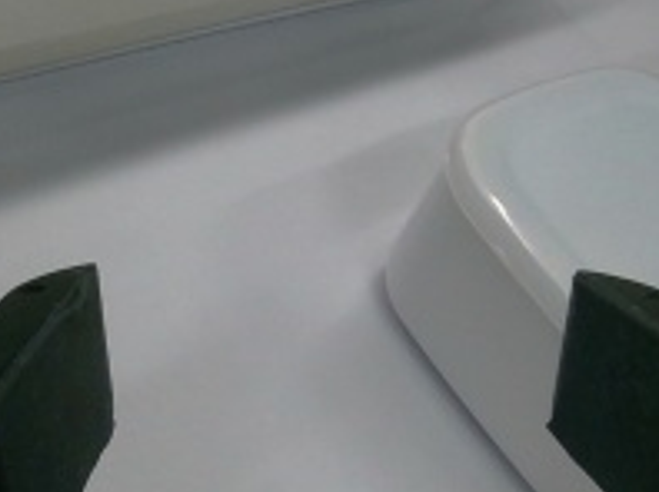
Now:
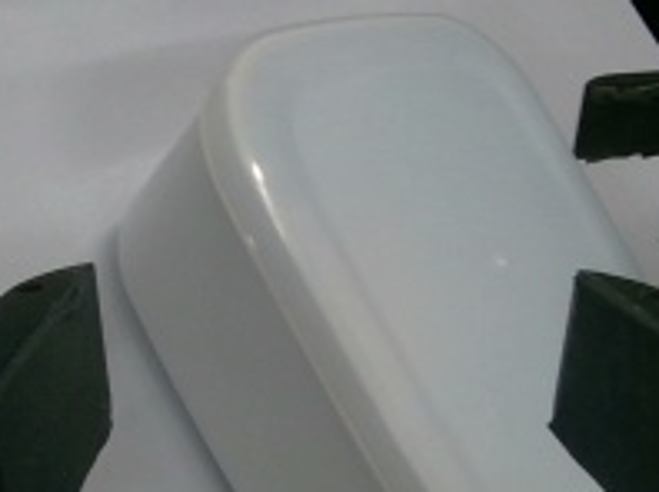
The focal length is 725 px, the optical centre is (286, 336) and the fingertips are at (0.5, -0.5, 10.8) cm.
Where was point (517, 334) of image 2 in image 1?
out of view
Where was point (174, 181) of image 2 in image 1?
[427, 222]
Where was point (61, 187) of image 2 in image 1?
[336, 249]
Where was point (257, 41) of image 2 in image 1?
[477, 114]
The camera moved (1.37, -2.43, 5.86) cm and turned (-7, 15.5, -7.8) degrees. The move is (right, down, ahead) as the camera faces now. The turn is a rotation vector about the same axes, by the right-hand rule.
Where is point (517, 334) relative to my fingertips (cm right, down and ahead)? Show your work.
In image 1: out of view, so can't triangulate
Depth by eye: about 15.6 cm
Right of the camera = (x - centre x) * depth / focal length = (517 - 286) * 15.6 / 725 = 5.0 cm
Down from the camera = (y - centre y) * depth / focal length = (334 - 336) * 15.6 / 725 = 0.0 cm
Offset = (right, down, depth) - fingertips = (5.0, 0.0, 15.6) - (0.5, -0.5, 10.8) = (4.5, 0.5, 4.8) cm
Is that point where the fingertips would close? no
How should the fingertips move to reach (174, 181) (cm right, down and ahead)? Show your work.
In image 1: (427, 222)
Lens distortion: small
Without the rotation = (427, 222) rotated by (7, -15.5, 7.8) degrees = (251, 139)
Disparity in x = 251 - 174 = 77 px
Pixels from centre = 251 - 286 = -35 px
Depth = (focal length * move right - pixels from centre * move ahead) / disparity = (725 * 1.37 - (-35) * 5.86) / 77 = (993.25 - (-205.1)) / 77 = 1198.35 / 77 = 15.6 cm
Right of the camera = (x - centre x) * depth / focal length = (174 - 286) * 15.6 / 725 = -2.4 cm
Down from the camera = (y - centre y) * depth / focal length = (181 - 336) * 15.6 / 725 = -3.3 cm
Offset = (right, down, depth) - fingertips = (-2.4, -3.3, 15.6) - (0.5, -0.5, 10.8) = (-2.9, -2.8, 4.8) cm
Is that point where the fingertips would close? no
